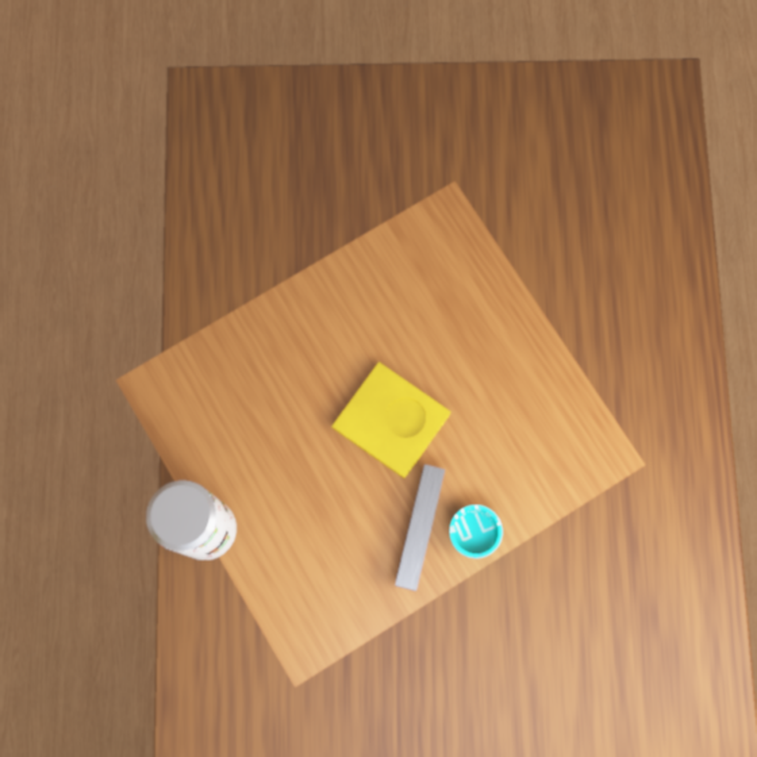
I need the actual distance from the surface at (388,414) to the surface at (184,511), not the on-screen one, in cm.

22.2

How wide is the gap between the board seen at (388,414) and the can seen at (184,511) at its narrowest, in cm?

11.4

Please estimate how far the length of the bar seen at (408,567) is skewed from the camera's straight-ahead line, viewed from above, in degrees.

13

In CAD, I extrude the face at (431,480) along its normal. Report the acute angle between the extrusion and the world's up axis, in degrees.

0

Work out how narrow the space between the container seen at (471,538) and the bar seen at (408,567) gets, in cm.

1.5

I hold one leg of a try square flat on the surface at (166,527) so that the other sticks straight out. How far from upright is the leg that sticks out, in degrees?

0

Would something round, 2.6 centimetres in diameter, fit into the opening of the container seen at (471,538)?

yes

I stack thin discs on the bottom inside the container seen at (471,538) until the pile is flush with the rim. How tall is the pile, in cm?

2.4

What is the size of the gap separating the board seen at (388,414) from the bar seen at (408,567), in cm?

0.8

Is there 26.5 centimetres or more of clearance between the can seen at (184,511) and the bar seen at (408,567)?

no

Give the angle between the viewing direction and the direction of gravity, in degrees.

12

